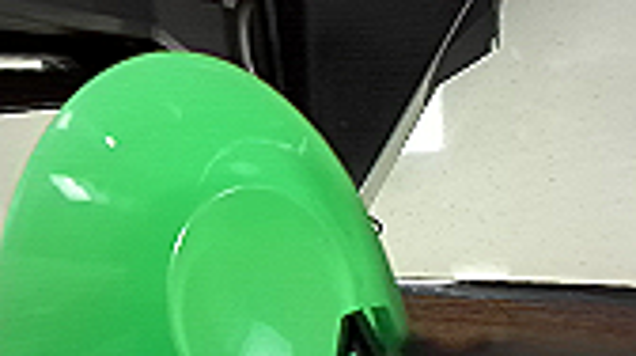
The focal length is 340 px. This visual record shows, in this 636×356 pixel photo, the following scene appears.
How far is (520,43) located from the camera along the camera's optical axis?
596 millimetres

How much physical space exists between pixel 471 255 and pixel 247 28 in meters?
0.64

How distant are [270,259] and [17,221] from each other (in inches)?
5.02

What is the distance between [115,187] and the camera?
17.8 cm

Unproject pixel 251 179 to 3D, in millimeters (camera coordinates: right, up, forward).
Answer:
(-33, -1, 174)

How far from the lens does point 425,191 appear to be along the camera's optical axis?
2.354 feet

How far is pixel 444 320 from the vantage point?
0.77 meters

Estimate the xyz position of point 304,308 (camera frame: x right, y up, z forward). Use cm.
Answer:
(-0.6, -6.2, 16.3)

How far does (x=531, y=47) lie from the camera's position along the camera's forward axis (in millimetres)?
593

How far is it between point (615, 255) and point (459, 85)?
44.0 centimetres

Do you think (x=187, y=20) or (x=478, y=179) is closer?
(x=187, y=20)

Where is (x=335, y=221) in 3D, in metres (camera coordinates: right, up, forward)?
(0.007, -0.018, 0.140)

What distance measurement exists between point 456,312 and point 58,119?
0.82m

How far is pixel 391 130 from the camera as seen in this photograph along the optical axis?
1.257ft

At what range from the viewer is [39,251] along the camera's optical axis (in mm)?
174

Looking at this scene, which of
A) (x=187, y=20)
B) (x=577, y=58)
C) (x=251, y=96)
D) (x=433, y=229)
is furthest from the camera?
(x=433, y=229)

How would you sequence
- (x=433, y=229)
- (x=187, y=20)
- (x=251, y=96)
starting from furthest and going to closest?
(x=433, y=229), (x=187, y=20), (x=251, y=96)

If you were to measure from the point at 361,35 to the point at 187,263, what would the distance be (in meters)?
0.30

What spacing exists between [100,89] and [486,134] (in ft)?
2.14

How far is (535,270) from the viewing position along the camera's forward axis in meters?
0.70

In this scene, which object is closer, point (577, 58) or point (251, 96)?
point (251, 96)

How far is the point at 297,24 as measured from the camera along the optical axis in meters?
0.39

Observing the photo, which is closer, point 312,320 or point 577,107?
point 312,320
